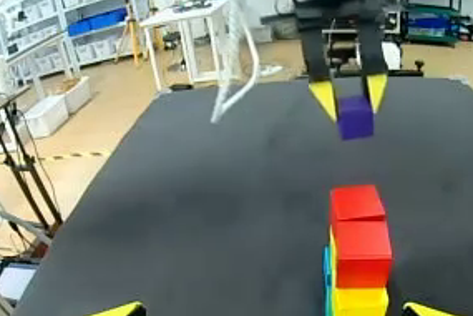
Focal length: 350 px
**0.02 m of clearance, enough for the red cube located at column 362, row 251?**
No

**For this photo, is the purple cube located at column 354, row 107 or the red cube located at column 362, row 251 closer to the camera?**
The red cube

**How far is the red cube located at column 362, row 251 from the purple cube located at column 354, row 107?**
0.157 m

